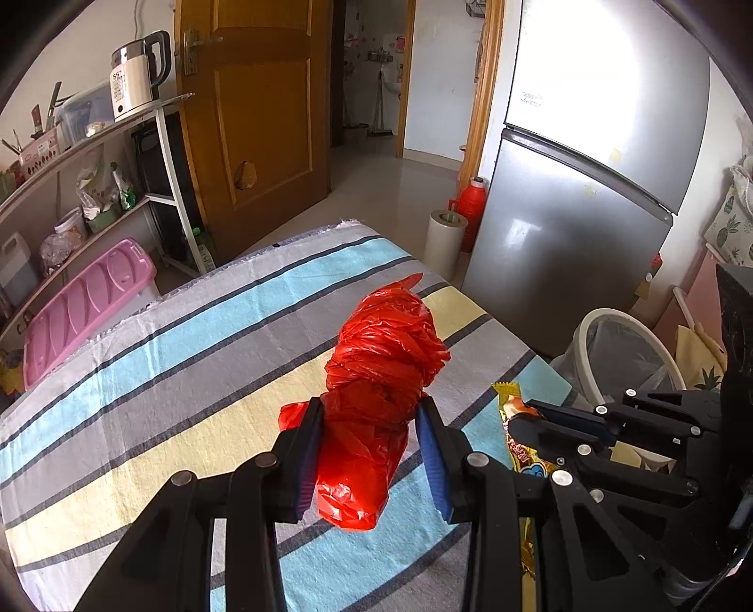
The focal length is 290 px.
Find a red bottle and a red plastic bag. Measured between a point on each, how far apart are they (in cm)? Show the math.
Red bottle: pixel (471, 203), depth ≈ 99.8 cm
Red plastic bag: pixel (390, 353), depth ≈ 11.3 cm
Offset in the image plane ≈ 62.3 cm
Depth offset = 99.8 − 11.3 = 88.5 cm
Distance = √(offset in the image plane² + depth offset²) = √(62.3² + 88.5²) = 108.2 cm
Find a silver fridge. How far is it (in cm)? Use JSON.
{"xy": [573, 228], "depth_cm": 53.3}
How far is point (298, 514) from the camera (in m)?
0.07
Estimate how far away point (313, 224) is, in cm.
130.7
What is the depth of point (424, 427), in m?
0.10
